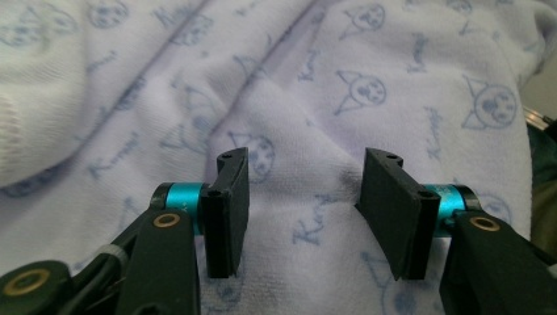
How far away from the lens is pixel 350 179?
0.400 ft

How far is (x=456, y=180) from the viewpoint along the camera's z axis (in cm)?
11.8

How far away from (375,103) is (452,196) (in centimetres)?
7.8

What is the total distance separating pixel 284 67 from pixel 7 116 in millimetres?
128

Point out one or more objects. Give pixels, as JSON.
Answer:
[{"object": "cloth", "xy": [315, 118]}]

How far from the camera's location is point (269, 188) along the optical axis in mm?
130

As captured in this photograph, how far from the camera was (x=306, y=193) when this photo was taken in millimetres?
128

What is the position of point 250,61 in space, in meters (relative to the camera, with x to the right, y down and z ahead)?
(-0.016, -0.055, 0.161)

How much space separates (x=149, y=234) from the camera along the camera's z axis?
65 mm

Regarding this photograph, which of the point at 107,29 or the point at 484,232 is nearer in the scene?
the point at 484,232

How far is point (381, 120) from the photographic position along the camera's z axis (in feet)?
0.46

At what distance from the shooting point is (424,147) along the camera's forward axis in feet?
0.42

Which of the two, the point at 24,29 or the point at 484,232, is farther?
the point at 24,29

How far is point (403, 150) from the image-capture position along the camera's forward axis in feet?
0.42

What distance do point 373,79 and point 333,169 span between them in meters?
0.07

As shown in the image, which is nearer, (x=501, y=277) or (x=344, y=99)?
(x=501, y=277)

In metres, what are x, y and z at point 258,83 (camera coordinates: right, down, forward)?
(-0.012, -0.042, 0.160)

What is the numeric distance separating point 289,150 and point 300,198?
2.2 centimetres
